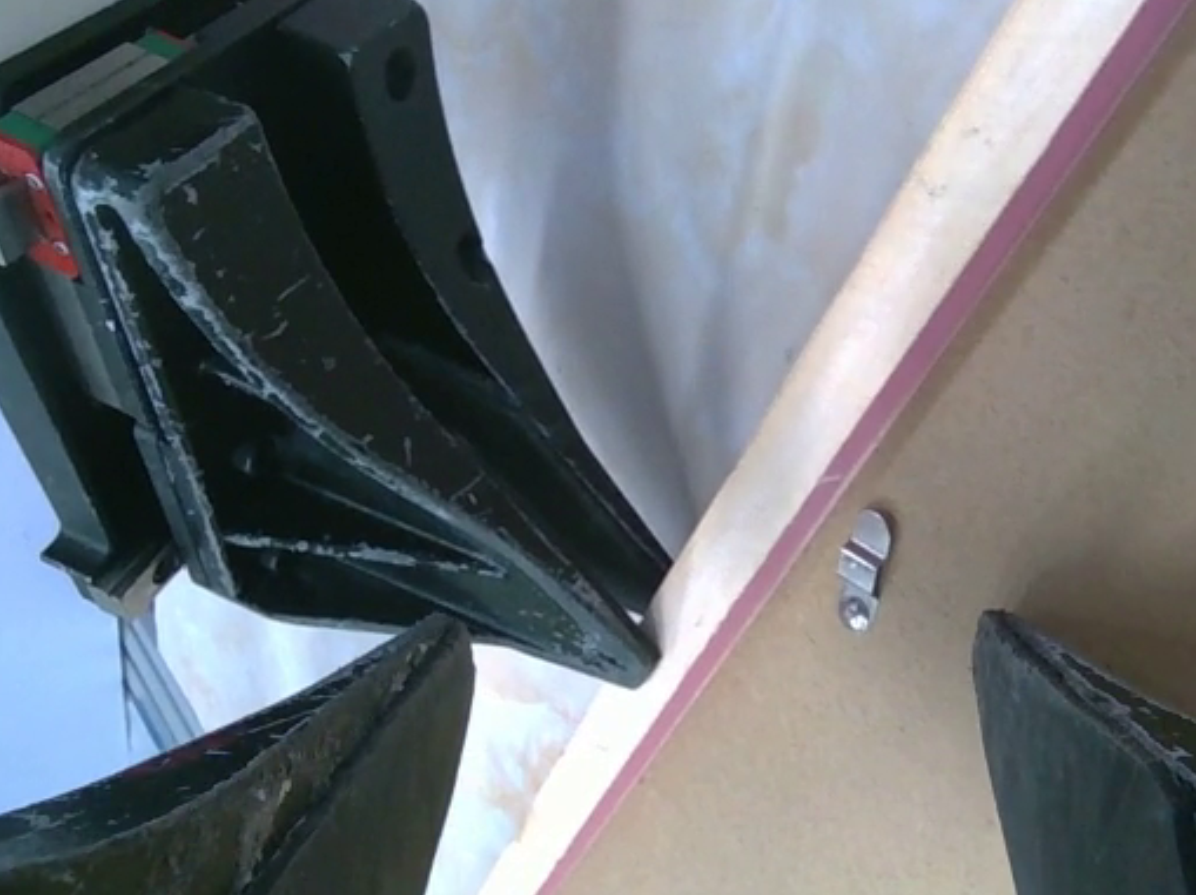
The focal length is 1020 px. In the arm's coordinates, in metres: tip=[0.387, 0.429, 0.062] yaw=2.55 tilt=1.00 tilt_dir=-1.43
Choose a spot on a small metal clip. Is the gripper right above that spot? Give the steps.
Small metal clip: at (863, 555)
Where the gripper would land: (859, 591)
Error right in the picture ≈ 0.001 m
Error up in the picture ≈ 0.006 m
Picture right, in the arm's axes = (cos(yaw), sin(yaw)) = (cos(2.55), sin(2.55)) = (-0.830, 0.558)
Picture up, in the arm's axes = (-sin(yaw), cos(yaw)) = (-0.558, -0.830)
Move = error right × picture right + error up × picture up = 0.001 × (-0.830, 0.558) + 0.006 × (-0.558, -0.830) = (-0.004, -0.004) m
New position = tip + move = (0.387, 0.429) + (-0.004, -0.004) = (0.383, 0.425) m
Length of the move = √((-0.004)² + (-0.004)²) = 0.006 m
Lined up (within 0.02 m)? 0.006 < 0.02, so yes
